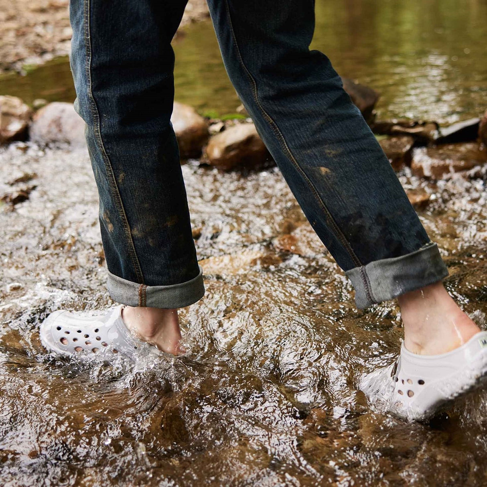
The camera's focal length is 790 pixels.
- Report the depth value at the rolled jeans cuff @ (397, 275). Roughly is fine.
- about 1.2m
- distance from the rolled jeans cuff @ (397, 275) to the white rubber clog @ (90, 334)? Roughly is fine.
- about 0.6m
